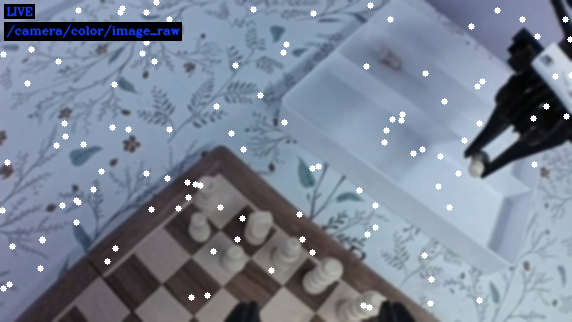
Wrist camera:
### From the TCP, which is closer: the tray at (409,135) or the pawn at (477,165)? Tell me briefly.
closer: the pawn

